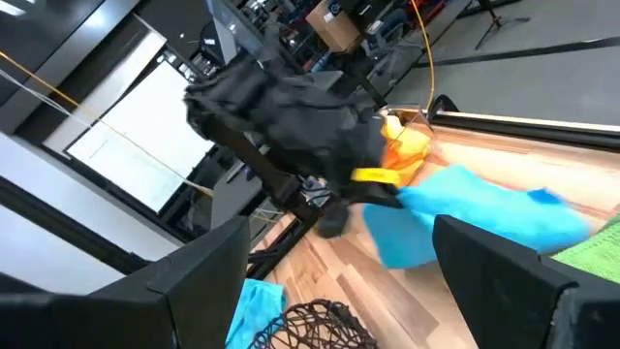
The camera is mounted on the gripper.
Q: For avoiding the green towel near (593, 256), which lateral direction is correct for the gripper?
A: Left
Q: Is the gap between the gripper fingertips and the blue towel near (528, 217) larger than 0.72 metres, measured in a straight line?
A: No
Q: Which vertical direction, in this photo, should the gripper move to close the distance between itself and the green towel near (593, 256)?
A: Down
